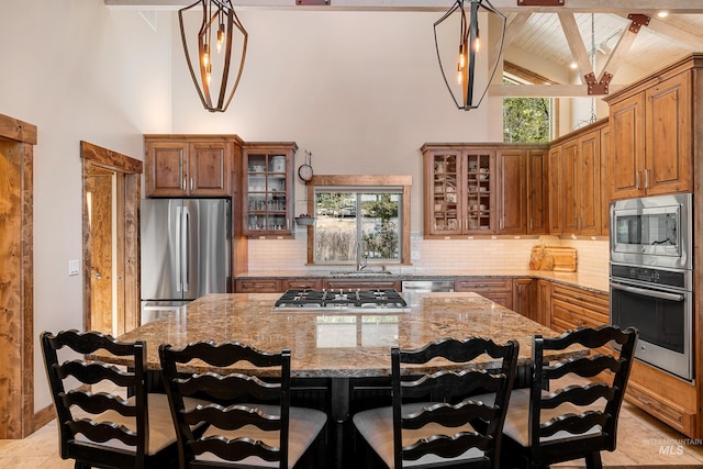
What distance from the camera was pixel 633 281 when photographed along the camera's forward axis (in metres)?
3.24

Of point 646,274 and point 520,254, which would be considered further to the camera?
point 520,254

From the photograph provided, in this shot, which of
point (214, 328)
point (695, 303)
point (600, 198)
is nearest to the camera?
point (214, 328)

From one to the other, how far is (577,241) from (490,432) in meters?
4.50

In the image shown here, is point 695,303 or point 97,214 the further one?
point 97,214

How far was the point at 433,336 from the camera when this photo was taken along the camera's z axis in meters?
2.00

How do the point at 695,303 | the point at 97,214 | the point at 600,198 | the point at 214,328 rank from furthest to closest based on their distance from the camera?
the point at 97,214
the point at 600,198
the point at 695,303
the point at 214,328

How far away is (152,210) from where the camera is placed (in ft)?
15.3

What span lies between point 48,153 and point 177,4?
1.79 m

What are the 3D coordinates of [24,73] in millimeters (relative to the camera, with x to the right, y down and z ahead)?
(-2328, -1150, 3027)

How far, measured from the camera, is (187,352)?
1.39 m

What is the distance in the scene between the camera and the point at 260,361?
136 centimetres

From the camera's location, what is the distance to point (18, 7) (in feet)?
9.68

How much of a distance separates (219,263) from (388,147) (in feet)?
8.65

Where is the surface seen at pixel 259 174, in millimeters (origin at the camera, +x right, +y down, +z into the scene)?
(-1143, -753, 5297)

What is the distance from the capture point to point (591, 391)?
1.62 meters

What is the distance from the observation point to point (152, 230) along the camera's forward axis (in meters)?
4.66

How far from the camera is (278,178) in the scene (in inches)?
211

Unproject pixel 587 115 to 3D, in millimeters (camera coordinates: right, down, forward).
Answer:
(3704, -1865, 6680)

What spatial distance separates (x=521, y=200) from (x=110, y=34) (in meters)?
4.89

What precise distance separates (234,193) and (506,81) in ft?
15.8

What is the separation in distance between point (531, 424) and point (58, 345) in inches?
70.0
